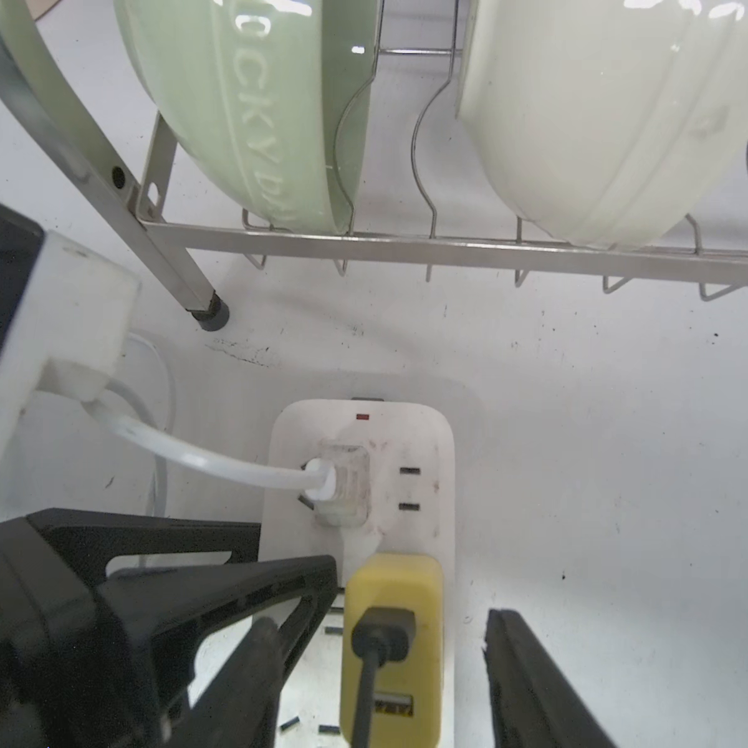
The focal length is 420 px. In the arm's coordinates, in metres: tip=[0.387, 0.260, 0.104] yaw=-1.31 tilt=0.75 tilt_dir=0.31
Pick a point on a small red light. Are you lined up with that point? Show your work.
Small red light: pixel (362, 417)
Going straight down, the gripper lands at: (358, 596)
Gap right in the picture ≈ 0.003 m
Gap up in the picture ≈ 0.061 m
Picture right, in the arm's axes = (cos(yaw), sin(yaw)) = (cos(-1.31), sin(-1.31)) = (0.258, -0.966)
Picture up, in the arm's axes = (-sin(yaw), cos(yaw)) = (0.966, 0.258)
Move = gap right × picture right + gap up × picture up = 0.003 × (0.258, -0.966) + 0.061 × (0.966, 0.258) = (0.060, 0.013) m
New position = tip + move = (0.387, 0.260) + (0.060, 0.013) = (0.447, 0.273) m
Length of the move = √(0.060² + 0.013²) = 0.061 m
Lined up (within 0.02 m)? 0.061 ≥ 0.02, so no
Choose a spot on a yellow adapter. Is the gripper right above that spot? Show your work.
Yellow adapter: pixel (412, 586)
Going straight down, the gripper lands at: (358, 596)
Gap right in the picture ≈ 0.018 m
Gap up in the picture ≈ 0.004 m
Picture right, in the arm's axes = (cos(yaw), sin(yaw)) = (cos(-1.31), sin(-1.31)) = (0.258, -0.966)
Picture up, in the arm's axes = (-sin(yaw), cos(yaw)) = (0.966, 0.258)
Move = gap right × picture right + gap up × picture up = 0.018 × (0.258, -0.966) + 0.004 × (0.966, 0.258) = (0.009, -0.016) m
New position = tip + move = (0.387, 0.260) + (0.009, -0.016) = (0.396, 0.244) m
Length of the move = √(0.009² + (-0.016)²) = 0.018 m
Lined up (within 0.02 m)? 0.018 < 0.02, so yes
